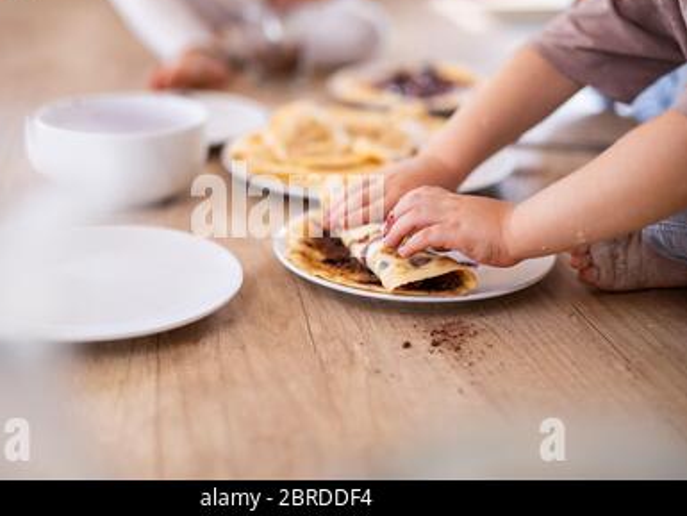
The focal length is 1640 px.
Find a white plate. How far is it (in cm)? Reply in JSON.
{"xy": [82, 284], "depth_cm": 132.6}
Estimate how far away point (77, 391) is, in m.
1.198
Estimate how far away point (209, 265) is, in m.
1.354
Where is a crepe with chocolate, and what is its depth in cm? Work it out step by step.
Position in the image: (373, 261)
Endpoints: (288, 241), (475, 286)
Apparent size = sqrt((475 - 288)**2 + (286 - 241)**2) = 192 px
Physical size ~ 15.6 cm
Depth = focal length * physical size / apparent size = 1640 * 15.6 / 192 = 133.2 cm
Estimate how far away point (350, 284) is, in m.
1.316
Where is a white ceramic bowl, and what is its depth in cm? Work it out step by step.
Position in the image: (120, 145)
Endpoints: (25, 143), (206, 147)
Apparent size = sqrt((206 - 25)**2 + (147 - 143)**2) = 181 px
Physical size ~ 16.3 cm
Depth = focal length * physical size / apparent size = 1640 * 16.3 / 181 = 147.7 cm
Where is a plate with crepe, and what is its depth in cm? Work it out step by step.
Position in the image: (339, 149)
Endpoints: (225, 149), (511, 152)
Apparent size = sqrt((511 - 225)**2 + (152 - 149)**2) = 286 px
Physical size ~ 27.9 cm
Depth = focal length * physical size / apparent size = 1640 * 27.9 / 286 = 160.0 cm
